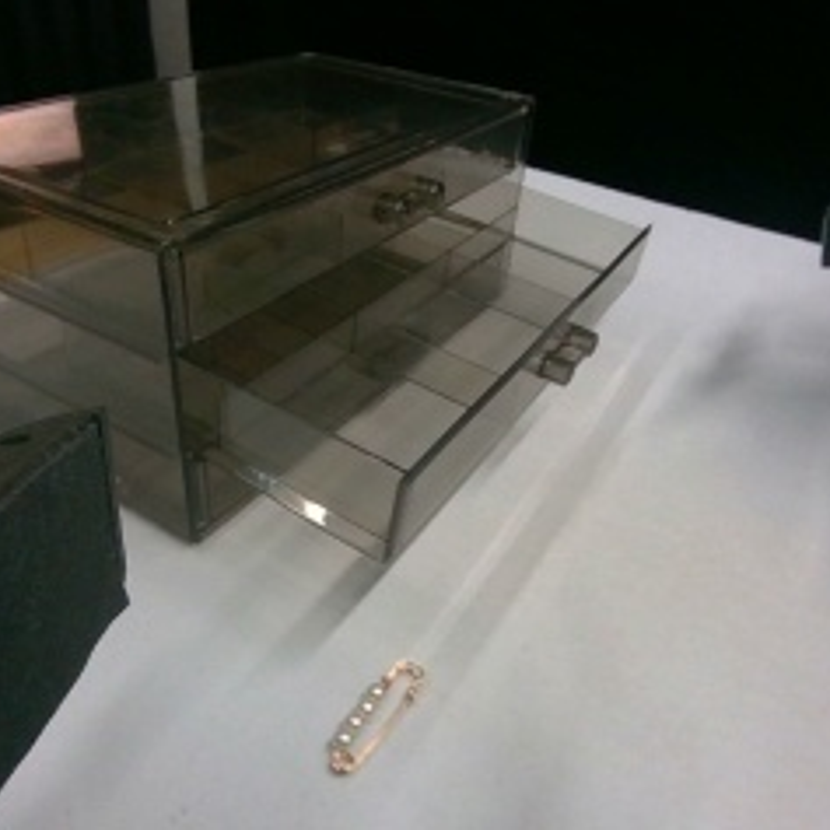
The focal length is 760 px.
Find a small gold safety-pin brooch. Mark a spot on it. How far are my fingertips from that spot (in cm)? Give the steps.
Where the fingertips would meet: pixel (489, 453), depth: about 11.2 cm
Small gold safety-pin brooch: pixel (376, 716), depth: about 20.3 cm
Forward = object depth - fingertip depth = 20.3 - 11.2 = 9.1 cm
Right of the fingertips: about -2.2 cm
Down from the fingertips: about 7.6 cm
Total distance = sqrt(forward^2 + right^2 + down^2) = sqrt(9.1^2 + (-2.2)^2 + 7.6^2) = 12.1 cm
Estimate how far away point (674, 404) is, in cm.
34.3
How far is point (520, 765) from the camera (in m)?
0.196
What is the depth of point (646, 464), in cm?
30.6
